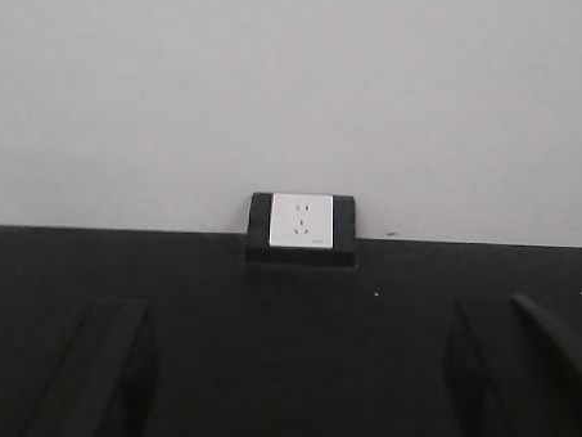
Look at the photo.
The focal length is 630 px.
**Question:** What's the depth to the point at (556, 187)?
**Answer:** About 87.9 centimetres.

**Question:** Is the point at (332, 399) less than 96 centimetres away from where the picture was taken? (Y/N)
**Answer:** Y.

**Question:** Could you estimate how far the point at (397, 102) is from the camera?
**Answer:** About 83.9 centimetres.

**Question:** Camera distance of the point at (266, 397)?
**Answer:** About 61.9 centimetres.

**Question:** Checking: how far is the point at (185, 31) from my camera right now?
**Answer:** About 81.3 centimetres.

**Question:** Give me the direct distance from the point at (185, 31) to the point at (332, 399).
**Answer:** About 49.0 centimetres.

